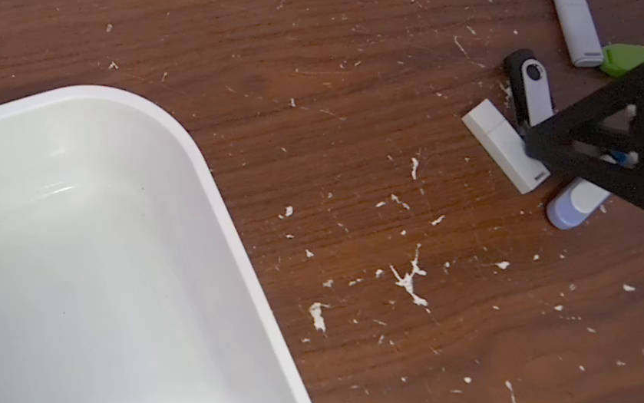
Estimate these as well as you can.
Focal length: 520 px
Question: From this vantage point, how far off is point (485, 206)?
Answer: Around 35.4 centimetres.

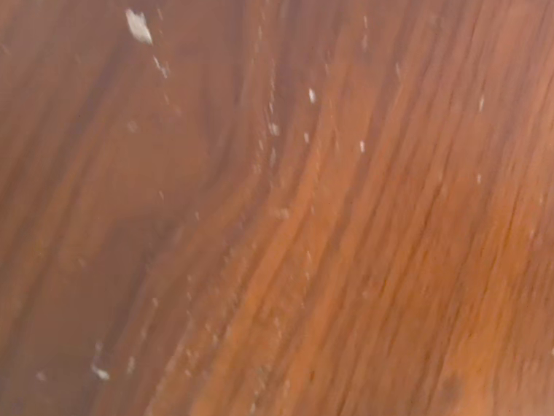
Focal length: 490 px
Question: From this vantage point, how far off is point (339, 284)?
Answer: Around 12.8 centimetres.

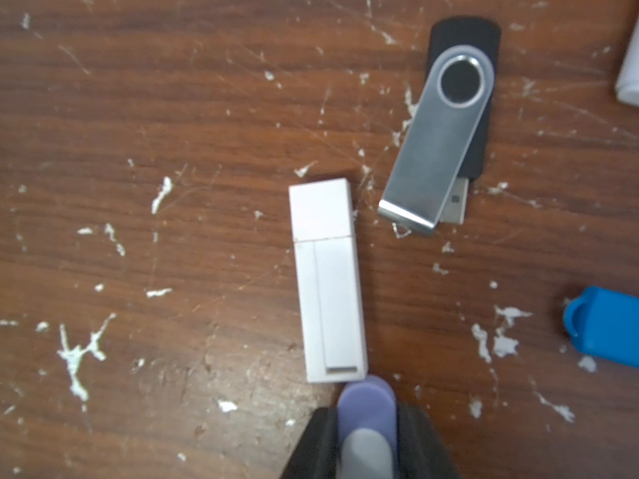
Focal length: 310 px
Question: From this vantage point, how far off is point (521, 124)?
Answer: Around 8.8 centimetres.

